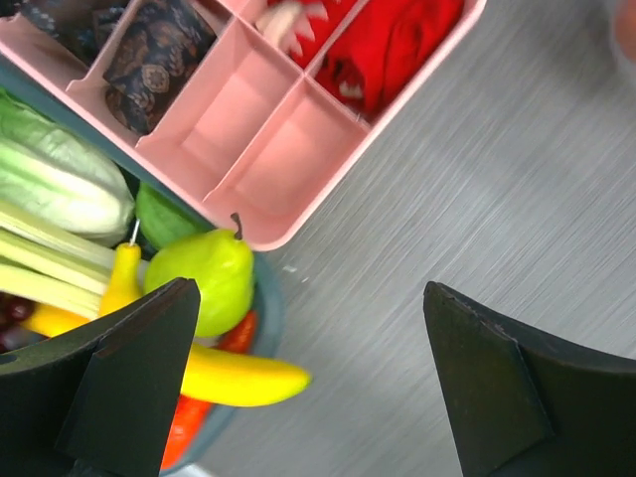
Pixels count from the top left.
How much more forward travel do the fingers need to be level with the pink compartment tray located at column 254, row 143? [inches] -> 6.2 in
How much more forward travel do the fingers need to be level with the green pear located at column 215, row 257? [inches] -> 2.6 in
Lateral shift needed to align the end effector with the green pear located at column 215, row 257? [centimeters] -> left by 6.0 cm
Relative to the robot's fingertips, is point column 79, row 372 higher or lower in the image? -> lower
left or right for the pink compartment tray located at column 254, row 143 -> left
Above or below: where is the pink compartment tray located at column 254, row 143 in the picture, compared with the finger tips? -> above
